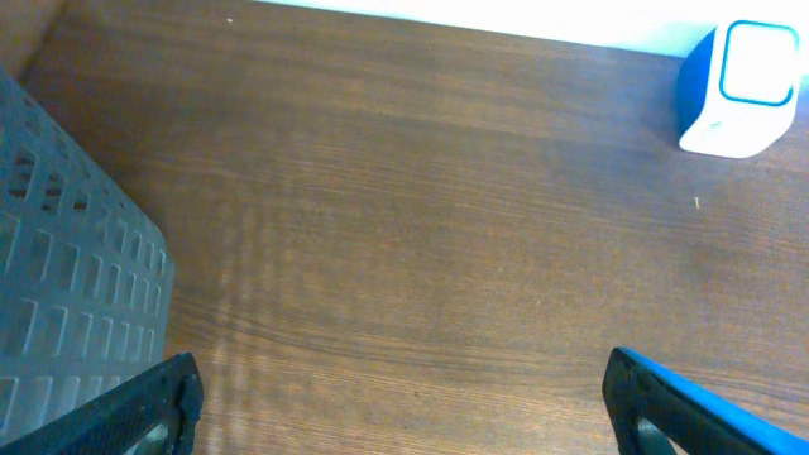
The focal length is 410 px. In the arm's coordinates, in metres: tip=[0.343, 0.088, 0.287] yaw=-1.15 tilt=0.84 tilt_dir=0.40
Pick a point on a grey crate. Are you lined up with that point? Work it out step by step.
Grey crate: pixel (85, 259)
Going straight down, the gripper lands at: (397, 387)
Gap right in the picture ≈ -0.205 m
Gap up in the picture ≈ 0.073 m
Picture right, in the arm's axes = (cos(yaw), sin(yaw)) = (cos(-1.15), sin(-1.15)) = (0.408, -0.913)
Picture up, in the arm's axes = (-sin(yaw), cos(yaw)) = (0.913, 0.408)
Move = gap right × picture right + gap up × picture up = -0.205 × (0.408, -0.913) + 0.073 × (0.913, 0.408) = (-0.017, 0.217) m
Goal = tip + move = (0.343, 0.088) + (-0.017, 0.217) = (0.326, 0.305) m
Length of the move = √((-0.017)² + 0.217²) = 0.218 m
Lined up (within 0.02 m)? 0.218 ≥ 0.02, so no
